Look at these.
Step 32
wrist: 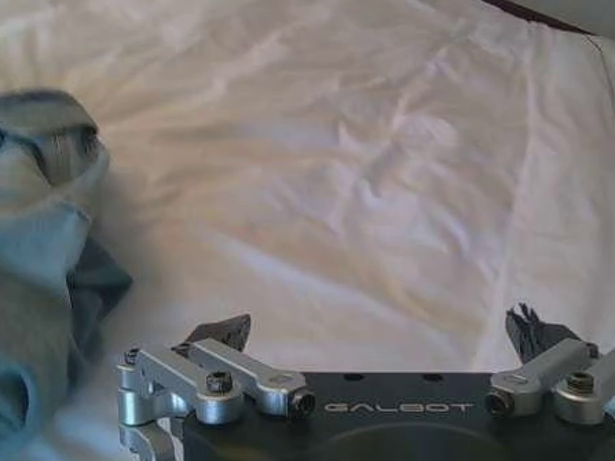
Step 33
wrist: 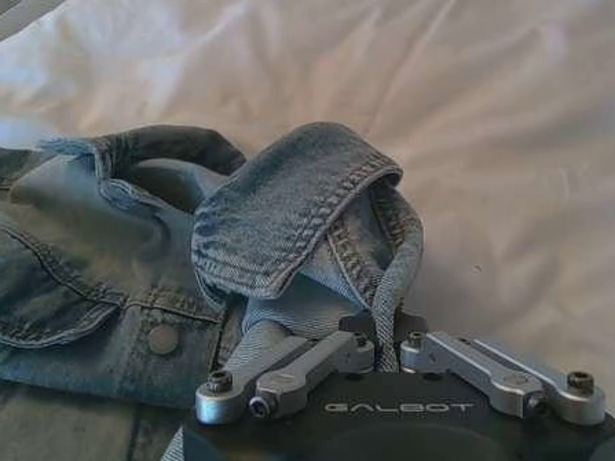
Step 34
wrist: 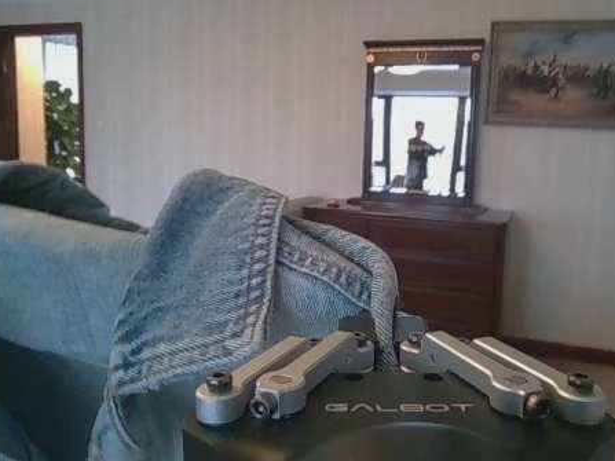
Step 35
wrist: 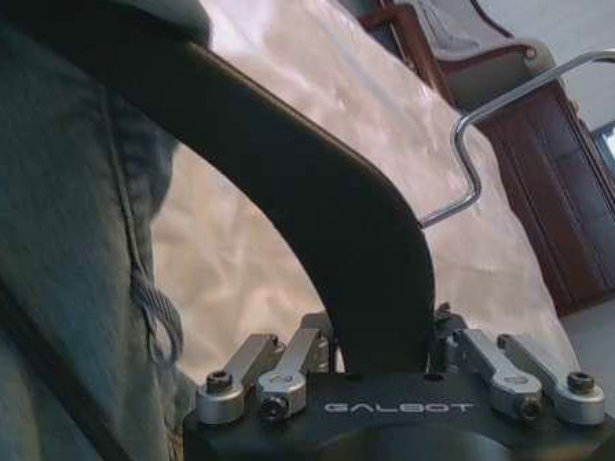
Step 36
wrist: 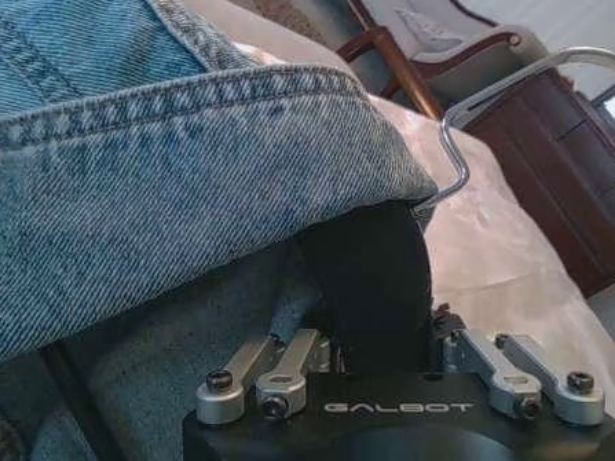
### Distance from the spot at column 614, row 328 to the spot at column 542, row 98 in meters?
1.388

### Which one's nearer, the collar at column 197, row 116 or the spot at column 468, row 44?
collar at column 197, row 116

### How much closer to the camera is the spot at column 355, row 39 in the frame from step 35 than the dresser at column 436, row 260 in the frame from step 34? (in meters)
2.083

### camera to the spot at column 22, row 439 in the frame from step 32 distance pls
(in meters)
0.410

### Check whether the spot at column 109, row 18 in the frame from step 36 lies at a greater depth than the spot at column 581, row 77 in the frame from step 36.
No.

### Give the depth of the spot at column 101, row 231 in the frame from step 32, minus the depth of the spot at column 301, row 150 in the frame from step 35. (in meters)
0.459

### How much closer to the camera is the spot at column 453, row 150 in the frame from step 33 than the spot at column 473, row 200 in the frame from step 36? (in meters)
0.715

